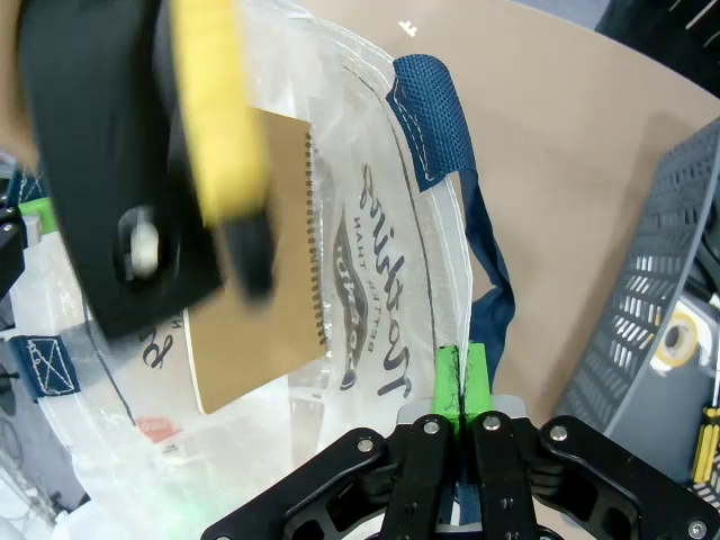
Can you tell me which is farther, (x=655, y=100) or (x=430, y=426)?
(x=655, y=100)

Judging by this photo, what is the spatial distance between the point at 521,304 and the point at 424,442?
307 mm

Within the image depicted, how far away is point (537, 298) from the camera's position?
0.37m

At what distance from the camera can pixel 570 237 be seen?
0.36 m

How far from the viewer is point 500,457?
8.5 centimetres

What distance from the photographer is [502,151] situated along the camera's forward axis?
359mm

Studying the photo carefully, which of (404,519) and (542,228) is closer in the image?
(404,519)

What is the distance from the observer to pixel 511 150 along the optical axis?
14.11 inches

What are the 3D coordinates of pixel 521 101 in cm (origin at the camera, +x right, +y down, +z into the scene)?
(15.8, -17.3, 35.4)

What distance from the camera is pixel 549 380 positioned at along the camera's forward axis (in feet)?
1.22

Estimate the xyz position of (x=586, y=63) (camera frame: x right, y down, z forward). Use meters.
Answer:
(0.239, -0.226, 0.341)

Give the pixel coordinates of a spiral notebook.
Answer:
[272,340]

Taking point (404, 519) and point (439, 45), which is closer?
point (404, 519)

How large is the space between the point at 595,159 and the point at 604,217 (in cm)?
6.0

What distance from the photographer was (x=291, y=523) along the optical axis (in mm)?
76

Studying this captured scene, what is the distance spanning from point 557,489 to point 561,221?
1.074 ft

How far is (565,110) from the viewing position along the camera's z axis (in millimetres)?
351

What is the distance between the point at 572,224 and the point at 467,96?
161mm
